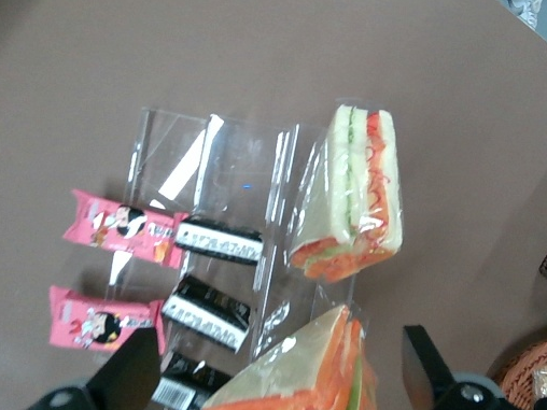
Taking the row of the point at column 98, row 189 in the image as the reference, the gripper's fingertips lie below it.
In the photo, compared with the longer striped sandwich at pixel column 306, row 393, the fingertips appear higher.
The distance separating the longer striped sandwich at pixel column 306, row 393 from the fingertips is 13 centimetres.
